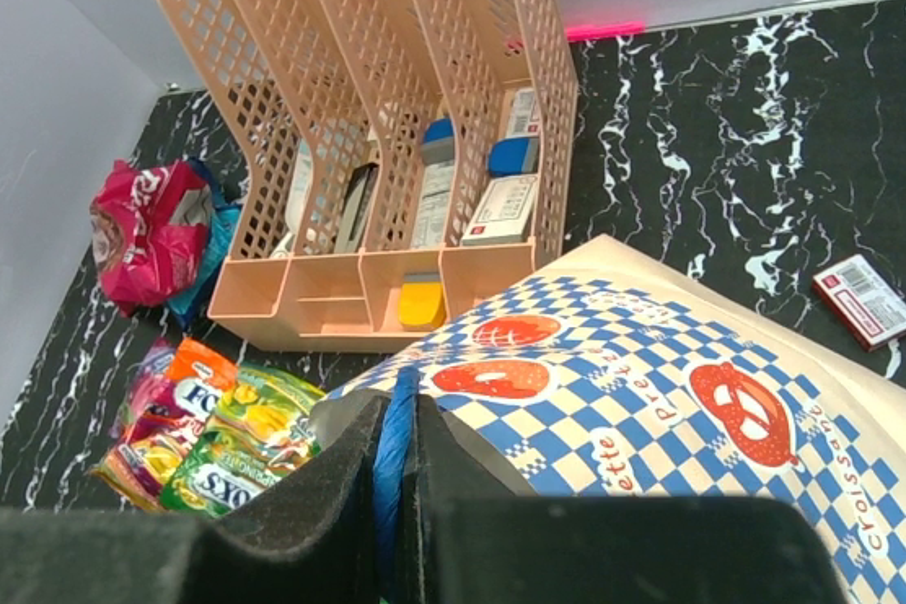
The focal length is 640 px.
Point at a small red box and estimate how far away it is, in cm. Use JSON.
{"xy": [867, 300], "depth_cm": 47.6}
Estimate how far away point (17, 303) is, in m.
0.854
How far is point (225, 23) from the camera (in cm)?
65.0
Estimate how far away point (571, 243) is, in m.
0.609
